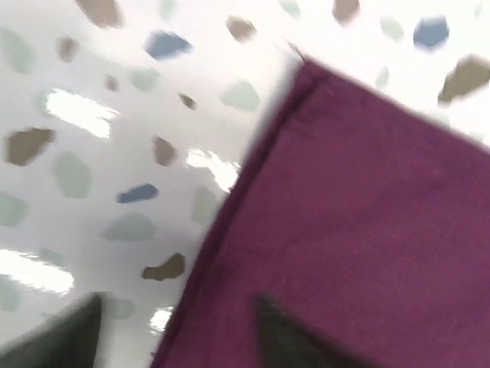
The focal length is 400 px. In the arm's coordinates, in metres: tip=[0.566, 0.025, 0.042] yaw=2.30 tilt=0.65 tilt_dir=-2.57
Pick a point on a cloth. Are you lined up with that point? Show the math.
Cloth: at (376, 224)
Going straight down, the gripper lands at: (174, 275)
Error right in the picture ≈ 0.089 m
Error up in the picture ≈ 0.021 m
Picture right, in the arm's axes = (cos(yaw), sin(yaw)) = (cos(2.30), sin(2.30)) = (-0.666, 0.746)
Picture up, in the arm's axes = (-sin(yaw), cos(yaw)) = (-0.746, -0.666)
Move = error right × picture right + error up × picture up = 0.089 × (-0.666, 0.746) + 0.021 × (-0.746, -0.666) = (-0.075, 0.052) m
Target = tip + move = (0.566, 0.025) + (-0.075, 0.052) = (0.491, 0.077) m
Distance to move = √((-0.075)² + 0.052²) = 0.091 m
Lined up (within 0.02 m)? 0.091 ≥ 0.02, so no
